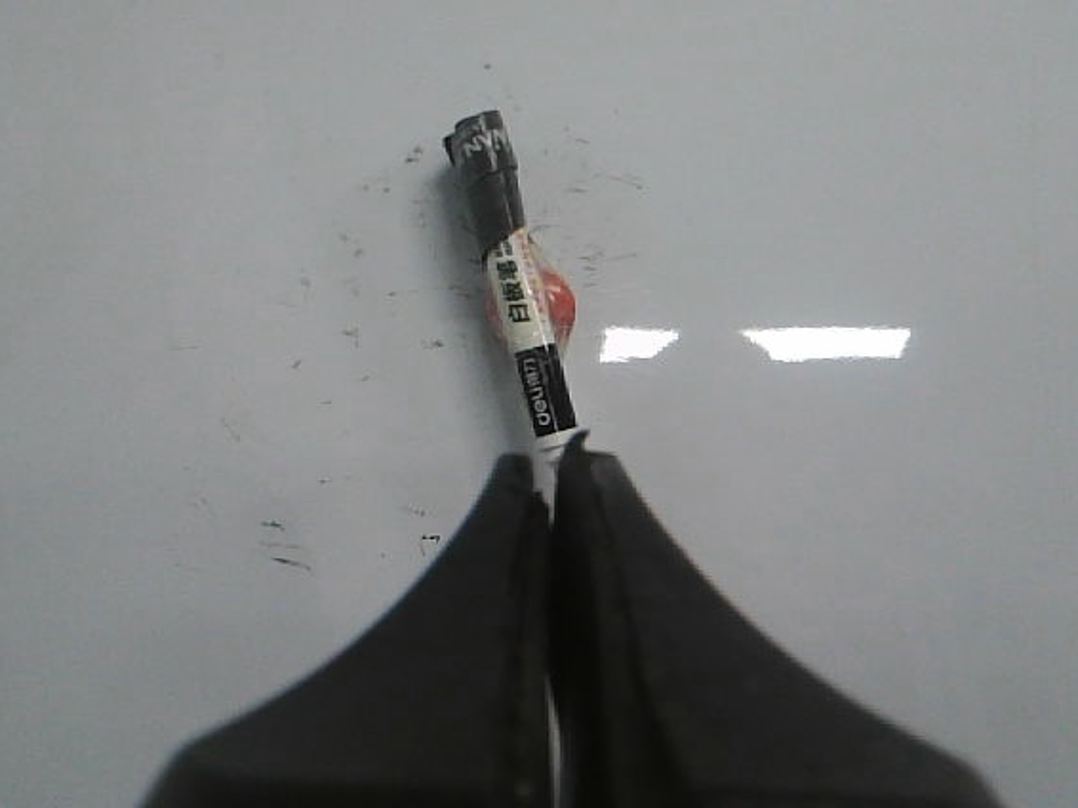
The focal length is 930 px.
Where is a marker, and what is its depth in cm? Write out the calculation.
Location: (480, 155)
Endpoints: (473, 117), (569, 438)
Span in pixels = √((569 − 473)² + (438 − 117)²) = 335 px
Real span ≈ 10.9 cm
Distance = focal length × real span / span in pixels = 930 × 10.9 / 335 = 30.3 cm
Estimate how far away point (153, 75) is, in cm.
33.1
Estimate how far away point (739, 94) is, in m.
0.335
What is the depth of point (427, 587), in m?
0.087
